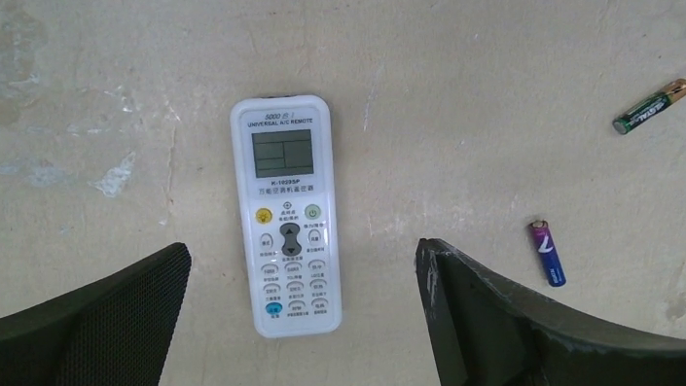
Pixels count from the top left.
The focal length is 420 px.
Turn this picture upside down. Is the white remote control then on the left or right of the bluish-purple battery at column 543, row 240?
Right
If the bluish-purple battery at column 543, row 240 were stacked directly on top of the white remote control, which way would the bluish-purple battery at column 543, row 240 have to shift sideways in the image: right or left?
Left
